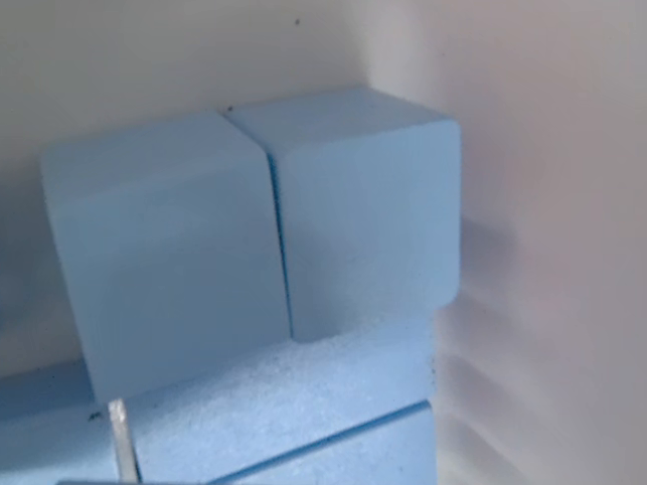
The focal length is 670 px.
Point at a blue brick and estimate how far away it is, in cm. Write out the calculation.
Position in the image: (362, 153)
Endpoints: (278, 223), (460, 181)
Apparent size = sqrt((460 - 278)^2 + (223 - 181)^2) = 187 px
Physical size ≈ 2.8 cm
Depth = focal length * physical size / apparent size = 670 * 2.8 / 187 = 10.0 cm
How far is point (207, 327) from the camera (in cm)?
9.4
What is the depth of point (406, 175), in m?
0.097
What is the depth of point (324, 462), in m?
0.124
